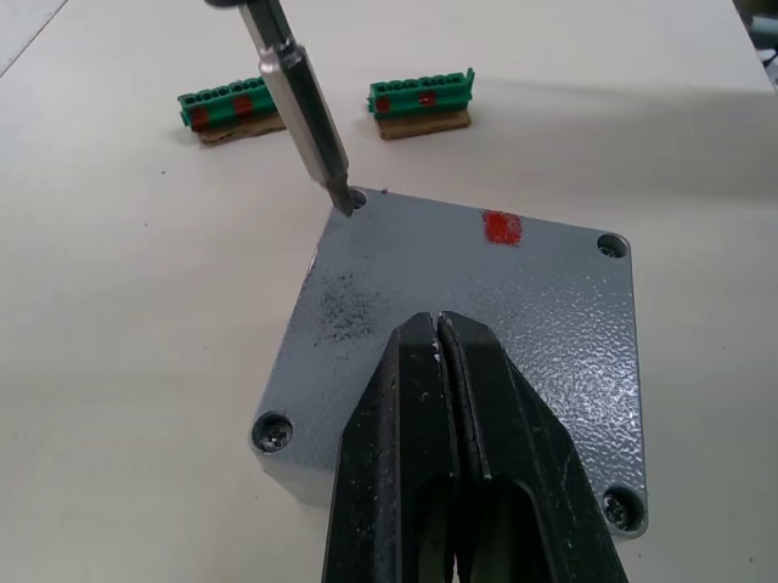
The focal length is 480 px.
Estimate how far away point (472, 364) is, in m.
0.079
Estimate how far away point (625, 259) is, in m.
0.115
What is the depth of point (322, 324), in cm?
10.0
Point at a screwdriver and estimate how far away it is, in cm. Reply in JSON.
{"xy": [285, 66], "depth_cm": 8.0}
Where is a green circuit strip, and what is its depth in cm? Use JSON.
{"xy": [441, 91], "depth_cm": 20.3}
